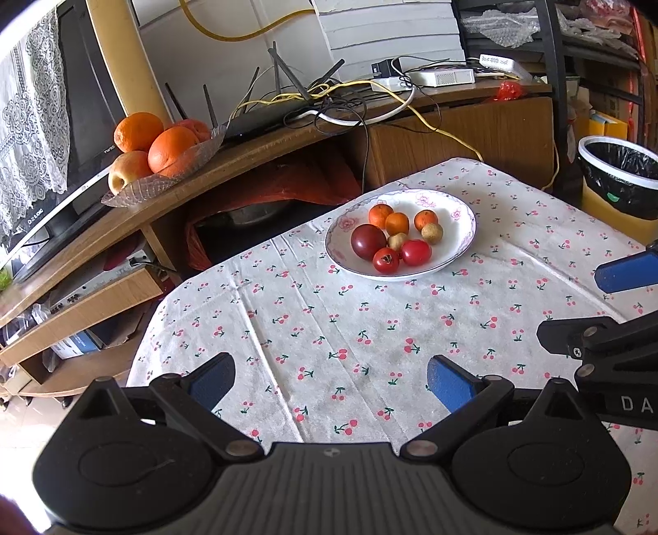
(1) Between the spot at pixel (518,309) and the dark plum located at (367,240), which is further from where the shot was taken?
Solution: The dark plum located at (367,240) is further.
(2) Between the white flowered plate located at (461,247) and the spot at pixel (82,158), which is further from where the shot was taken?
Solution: The spot at pixel (82,158) is further.
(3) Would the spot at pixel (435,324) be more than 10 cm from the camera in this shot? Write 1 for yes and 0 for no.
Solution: 1
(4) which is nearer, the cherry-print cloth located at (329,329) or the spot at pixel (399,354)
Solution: The spot at pixel (399,354) is closer to the camera.
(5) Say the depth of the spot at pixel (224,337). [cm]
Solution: Estimated at 32.6 cm.
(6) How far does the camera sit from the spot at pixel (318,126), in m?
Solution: 0.411 m, roughly.
